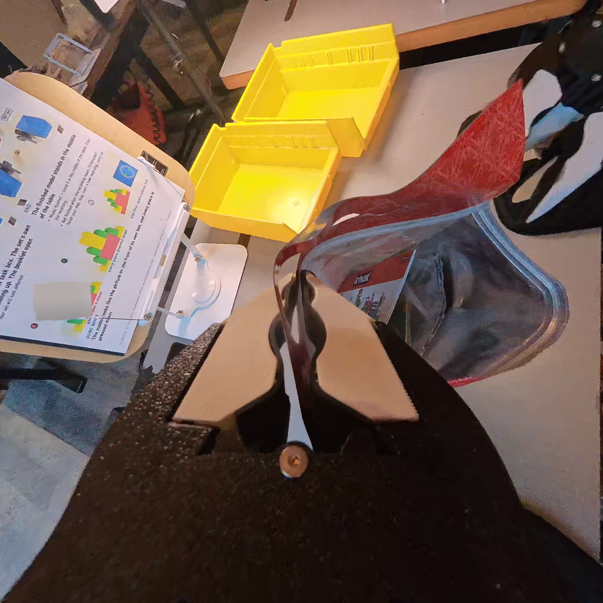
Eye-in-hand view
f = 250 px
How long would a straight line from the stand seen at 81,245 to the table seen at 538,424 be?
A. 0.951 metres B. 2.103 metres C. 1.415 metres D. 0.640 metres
D
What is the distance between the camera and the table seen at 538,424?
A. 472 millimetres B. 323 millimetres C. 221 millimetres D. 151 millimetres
B
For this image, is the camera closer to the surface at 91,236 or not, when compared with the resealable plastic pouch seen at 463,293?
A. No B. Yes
A
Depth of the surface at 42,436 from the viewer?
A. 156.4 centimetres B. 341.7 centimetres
A
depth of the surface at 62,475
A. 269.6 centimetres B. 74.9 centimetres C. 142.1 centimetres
C
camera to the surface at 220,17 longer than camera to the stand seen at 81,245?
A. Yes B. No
A
